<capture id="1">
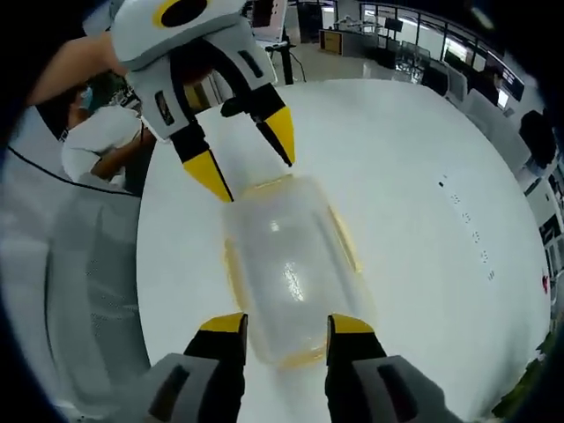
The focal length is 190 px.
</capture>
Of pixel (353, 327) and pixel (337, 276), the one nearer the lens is pixel (353, 327).
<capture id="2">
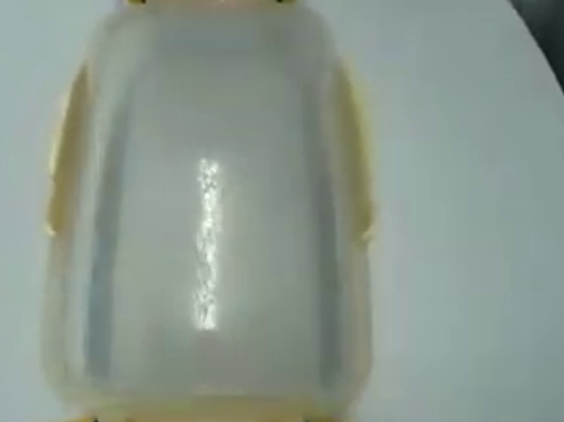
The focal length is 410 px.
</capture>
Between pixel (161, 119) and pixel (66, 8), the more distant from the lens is pixel (66, 8).
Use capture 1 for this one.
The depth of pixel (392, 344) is 16.5 centimetres.
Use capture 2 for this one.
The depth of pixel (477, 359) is 17.4 centimetres.
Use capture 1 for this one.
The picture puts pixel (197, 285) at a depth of 23.0 centimetres.
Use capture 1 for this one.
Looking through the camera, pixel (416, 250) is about 21.3 centimetres away.
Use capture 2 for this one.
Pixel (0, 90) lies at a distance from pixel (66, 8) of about 8.1 centimetres.
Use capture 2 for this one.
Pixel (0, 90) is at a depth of 20.6 centimetres.
